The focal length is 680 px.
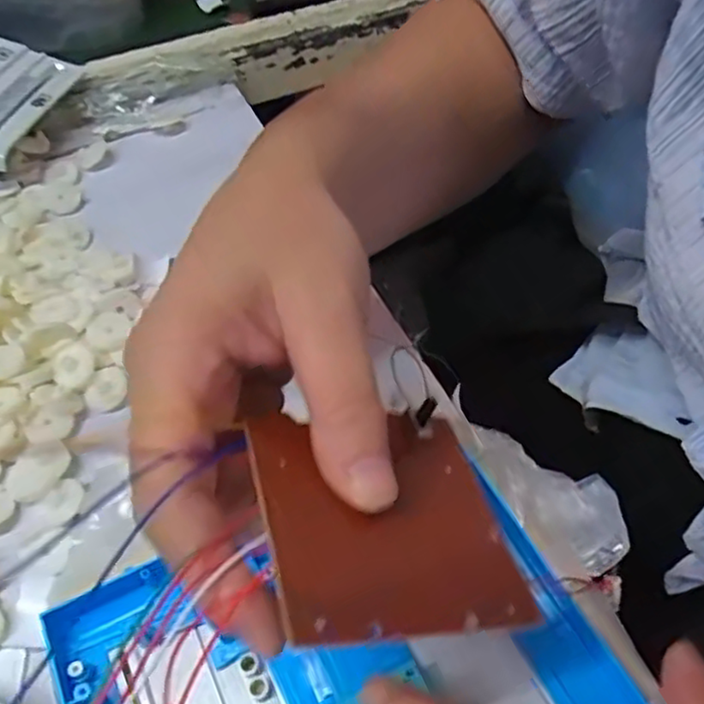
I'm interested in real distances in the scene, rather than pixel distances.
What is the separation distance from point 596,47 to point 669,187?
83mm

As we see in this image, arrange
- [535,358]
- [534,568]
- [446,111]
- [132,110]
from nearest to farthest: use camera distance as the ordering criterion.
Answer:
[534,568] < [446,111] < [535,358] < [132,110]

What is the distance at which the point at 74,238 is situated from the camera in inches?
16.50

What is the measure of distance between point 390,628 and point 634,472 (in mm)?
319

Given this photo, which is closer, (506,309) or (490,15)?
(490,15)

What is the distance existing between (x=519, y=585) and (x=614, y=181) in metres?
0.83

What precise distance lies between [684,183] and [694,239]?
0.072ft

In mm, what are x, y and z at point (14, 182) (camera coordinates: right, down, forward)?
(-223, -112, 454)

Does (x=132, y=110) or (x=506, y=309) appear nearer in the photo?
(x=132, y=110)

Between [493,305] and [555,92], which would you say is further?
[493,305]

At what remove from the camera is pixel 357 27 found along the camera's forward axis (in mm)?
566

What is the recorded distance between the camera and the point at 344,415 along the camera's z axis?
0.596ft

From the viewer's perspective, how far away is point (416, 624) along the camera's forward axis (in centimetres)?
16.2

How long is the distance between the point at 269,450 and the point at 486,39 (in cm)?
24.0

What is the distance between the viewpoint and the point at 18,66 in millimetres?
481

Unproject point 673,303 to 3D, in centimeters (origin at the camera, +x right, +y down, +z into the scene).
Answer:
(12.1, -1.8, 25.5)

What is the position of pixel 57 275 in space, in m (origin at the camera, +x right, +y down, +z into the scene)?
(-0.168, -0.043, 0.393)

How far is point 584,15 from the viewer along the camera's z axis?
0.936 feet

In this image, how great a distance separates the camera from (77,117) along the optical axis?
1.617 feet

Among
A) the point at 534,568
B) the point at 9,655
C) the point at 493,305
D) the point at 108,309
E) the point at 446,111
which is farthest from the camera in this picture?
the point at 493,305

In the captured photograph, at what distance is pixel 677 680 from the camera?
182mm

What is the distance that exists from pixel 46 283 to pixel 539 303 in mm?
689

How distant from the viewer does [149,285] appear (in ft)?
1.30
